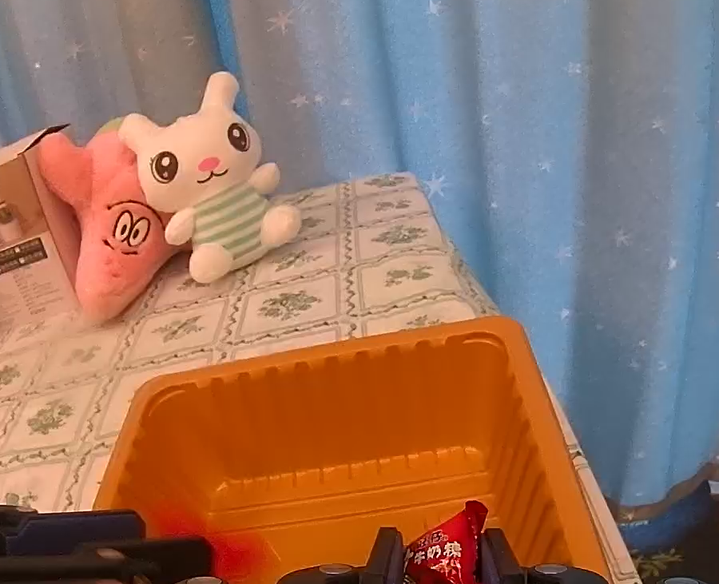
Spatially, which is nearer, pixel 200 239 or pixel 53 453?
pixel 53 453

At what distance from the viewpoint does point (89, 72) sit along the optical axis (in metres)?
0.769

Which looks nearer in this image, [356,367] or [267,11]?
[356,367]

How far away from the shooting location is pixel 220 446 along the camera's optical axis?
0.325 meters

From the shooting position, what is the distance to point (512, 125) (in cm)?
72.5

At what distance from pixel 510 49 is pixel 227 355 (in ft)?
1.634

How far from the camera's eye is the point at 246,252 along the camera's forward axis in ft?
1.826

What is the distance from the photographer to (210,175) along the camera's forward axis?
20.80 inches

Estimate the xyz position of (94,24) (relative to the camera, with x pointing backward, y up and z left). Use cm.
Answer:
(-71.8, 38.3, 37.2)

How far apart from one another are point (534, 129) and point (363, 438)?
0.541 m

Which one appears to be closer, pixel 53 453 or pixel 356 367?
pixel 356 367

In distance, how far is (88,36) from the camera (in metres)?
0.735

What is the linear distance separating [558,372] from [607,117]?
413 millimetres

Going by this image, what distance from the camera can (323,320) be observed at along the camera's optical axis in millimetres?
455

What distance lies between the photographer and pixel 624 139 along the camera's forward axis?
67.6 cm

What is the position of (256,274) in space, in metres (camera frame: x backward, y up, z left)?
(-0.557, 0.018, 0.097)

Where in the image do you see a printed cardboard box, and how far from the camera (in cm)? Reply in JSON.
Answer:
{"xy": [6, 247], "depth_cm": 56.0}

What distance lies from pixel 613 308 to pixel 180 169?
60.8 cm
